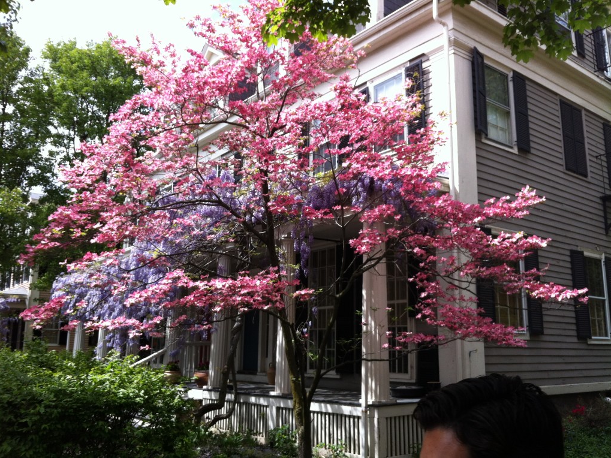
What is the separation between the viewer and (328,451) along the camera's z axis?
9109 millimetres

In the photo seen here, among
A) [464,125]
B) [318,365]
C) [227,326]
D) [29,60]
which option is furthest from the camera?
[29,60]

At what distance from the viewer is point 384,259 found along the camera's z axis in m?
9.73

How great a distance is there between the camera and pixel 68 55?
78.8 ft

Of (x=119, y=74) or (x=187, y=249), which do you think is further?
(x=119, y=74)

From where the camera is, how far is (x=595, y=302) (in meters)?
13.0

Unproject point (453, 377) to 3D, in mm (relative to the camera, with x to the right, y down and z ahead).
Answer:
(2347, 2362, 9280)

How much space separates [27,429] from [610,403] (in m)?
11.0

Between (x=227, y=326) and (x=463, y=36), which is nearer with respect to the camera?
(x=463, y=36)

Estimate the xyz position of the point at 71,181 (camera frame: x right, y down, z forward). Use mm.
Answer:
(-3696, -751, 9197)

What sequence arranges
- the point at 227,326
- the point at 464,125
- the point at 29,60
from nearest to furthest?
1. the point at 464,125
2. the point at 227,326
3. the point at 29,60

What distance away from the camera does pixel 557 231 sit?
1219cm

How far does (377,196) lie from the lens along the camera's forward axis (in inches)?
352

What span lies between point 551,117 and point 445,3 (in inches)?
156

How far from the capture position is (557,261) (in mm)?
12028

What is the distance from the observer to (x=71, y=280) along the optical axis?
48.4 feet

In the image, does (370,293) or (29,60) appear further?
(29,60)

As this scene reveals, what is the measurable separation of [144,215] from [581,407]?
867cm

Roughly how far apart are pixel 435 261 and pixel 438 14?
15.2 ft

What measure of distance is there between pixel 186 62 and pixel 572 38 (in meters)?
9.79

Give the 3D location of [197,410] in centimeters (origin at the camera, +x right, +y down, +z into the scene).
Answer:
(-209, 352, 1129)

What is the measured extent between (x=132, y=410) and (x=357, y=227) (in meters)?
6.22

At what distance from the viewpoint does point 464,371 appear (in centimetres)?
927
